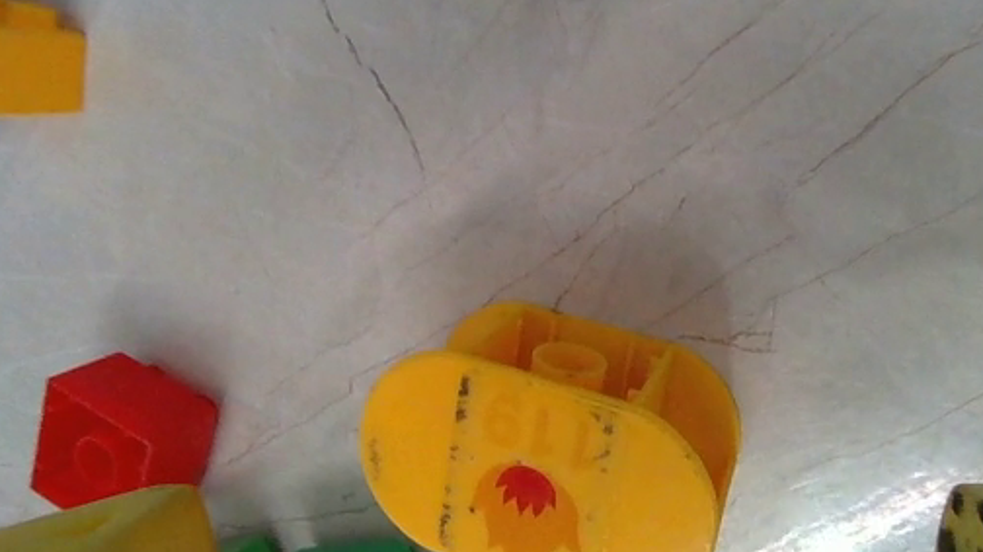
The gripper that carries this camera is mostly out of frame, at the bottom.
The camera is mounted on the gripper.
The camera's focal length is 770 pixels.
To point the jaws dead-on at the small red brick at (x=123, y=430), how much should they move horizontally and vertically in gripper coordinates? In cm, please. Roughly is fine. The gripper should go 10 cm left and 4 cm down.
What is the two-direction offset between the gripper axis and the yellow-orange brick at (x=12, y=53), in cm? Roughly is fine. It's 12 cm left and 4 cm up.
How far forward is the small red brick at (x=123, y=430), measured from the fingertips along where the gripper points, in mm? It's 61 mm.
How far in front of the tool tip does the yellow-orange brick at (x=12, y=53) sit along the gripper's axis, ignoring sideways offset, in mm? 96 mm in the pointing direction.
